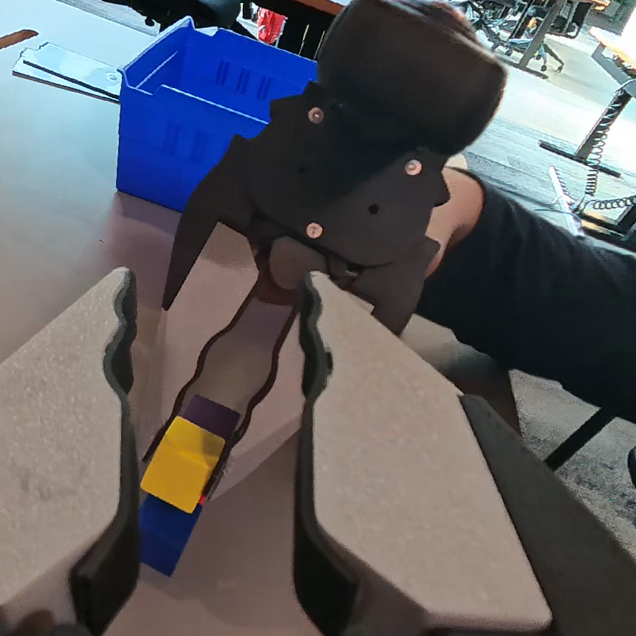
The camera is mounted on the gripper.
**Question:** How far into the scene is the blue cube at <165, 533>, counting from the camera? Answer in a sentence.
**Answer:** I'd say 239 mm.

**Question:** Judging by depth only, is the yellow cube at <180, 463> nearer to the viewer than the blue bin at <180, 124>?
**Answer:** Yes

**Question:** Which one's further back, the purple cube at <214, 415> or point <141, 94>? Answer in a sentence.
**Answer:** That's point <141, 94>.

**Question:** What's the camera depth reading for point <68, 113>? Tell me briefly.
**Answer:** 550 mm, roughly.

